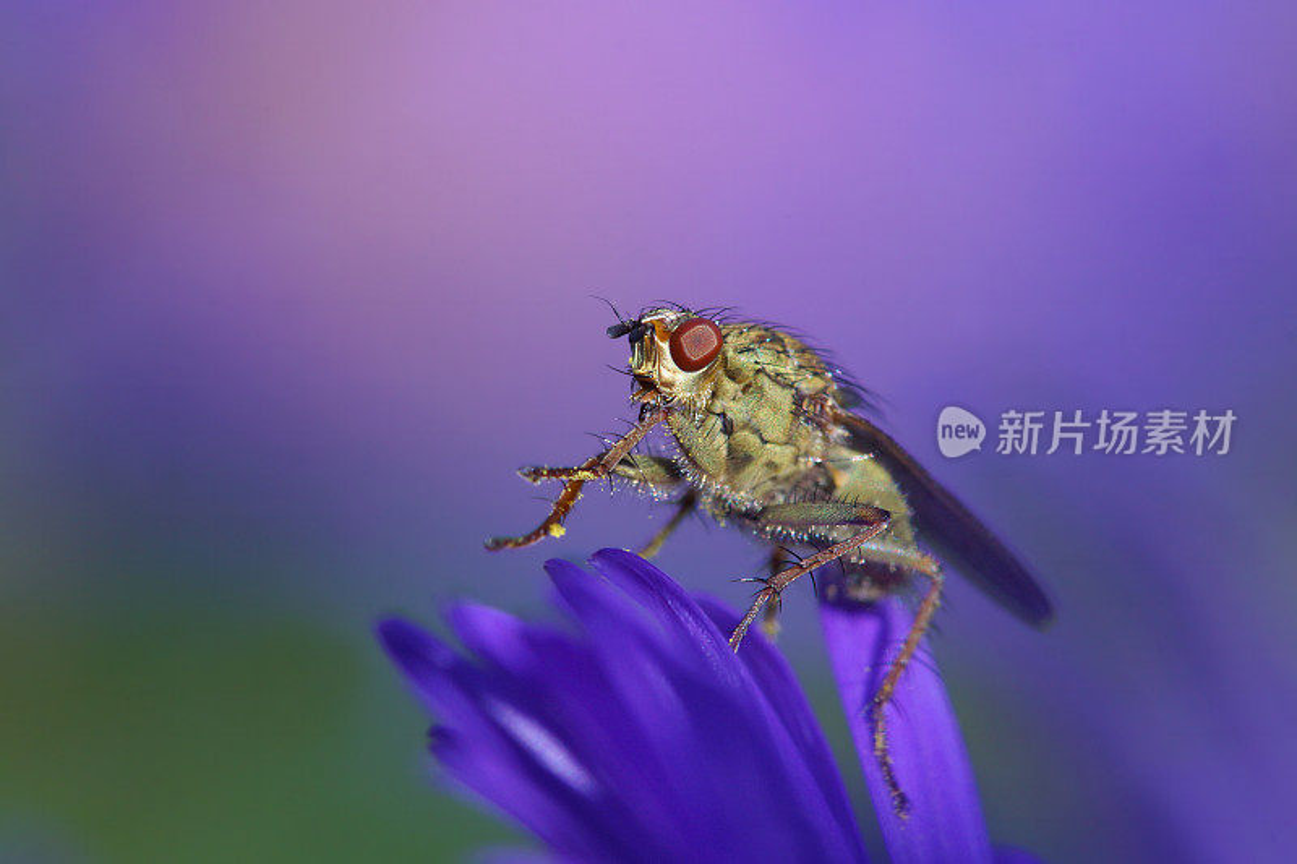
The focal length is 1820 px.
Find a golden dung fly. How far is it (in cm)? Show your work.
Position in the image: (788, 477)
Endpoints: (608, 331), (1041, 623)
Size in pixels = sqrt((1041 - 608)**2 + (623 - 331)**2) = 522 px
Physical size ~ 1.0 cm
Distance = focal length * physical size / size in pixels = 1820 * 1.0 / 522 = 3.5 cm
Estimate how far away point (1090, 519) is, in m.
0.043
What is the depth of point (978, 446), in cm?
4.0
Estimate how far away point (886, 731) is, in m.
0.027
